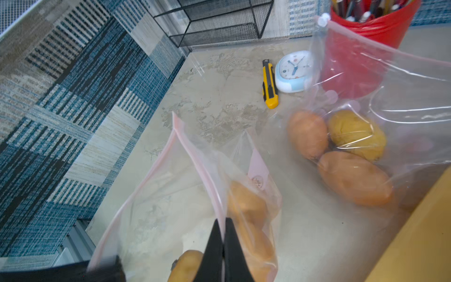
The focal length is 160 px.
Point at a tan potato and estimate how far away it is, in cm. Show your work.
Location: (307, 127)
Edge pixels: (304, 111), (312, 159)
Size in pixels = sqrt((312 - 304)**2 + (159 - 111)**2) = 49 px
Physical size ~ 8.6 cm
Distance = focal length * physical size / size in pixels = 160 * 8.6 / 49 = 28.1 cm
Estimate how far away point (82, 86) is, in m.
0.466
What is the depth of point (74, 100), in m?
0.456
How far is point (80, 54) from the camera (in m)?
0.448
